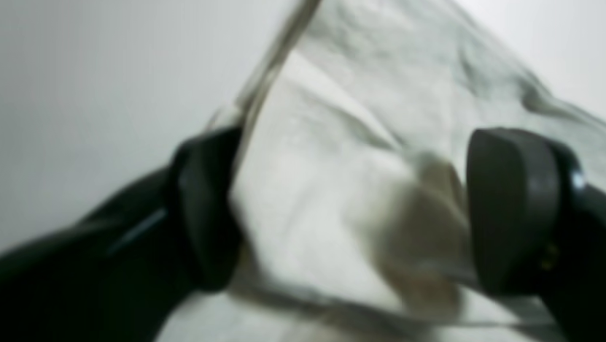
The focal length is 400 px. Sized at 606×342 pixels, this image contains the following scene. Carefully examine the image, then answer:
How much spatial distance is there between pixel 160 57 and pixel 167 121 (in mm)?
18

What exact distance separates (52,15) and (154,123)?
0.04 metres

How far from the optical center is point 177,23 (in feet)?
0.39

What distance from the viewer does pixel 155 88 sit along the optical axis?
4.68 inches

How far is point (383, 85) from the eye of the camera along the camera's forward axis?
0.11 m

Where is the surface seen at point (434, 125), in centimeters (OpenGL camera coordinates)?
(3.7, 1.3, -10.8)

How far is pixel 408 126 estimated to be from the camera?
108 mm

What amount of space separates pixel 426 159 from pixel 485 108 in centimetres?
2.4

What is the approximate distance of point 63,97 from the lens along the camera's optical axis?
0.12 m

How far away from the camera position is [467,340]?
4.09 inches

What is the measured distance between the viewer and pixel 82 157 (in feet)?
0.39

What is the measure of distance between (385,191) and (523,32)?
0.07m

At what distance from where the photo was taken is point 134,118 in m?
0.12

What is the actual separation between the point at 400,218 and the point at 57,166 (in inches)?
3.74

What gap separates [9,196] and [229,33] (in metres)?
0.07

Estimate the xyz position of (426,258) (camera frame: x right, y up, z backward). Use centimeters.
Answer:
(3.5, -2.4, -10.7)

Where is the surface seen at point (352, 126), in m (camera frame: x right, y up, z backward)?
(0.014, 0.012, -0.107)

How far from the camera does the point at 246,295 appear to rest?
10.8 cm
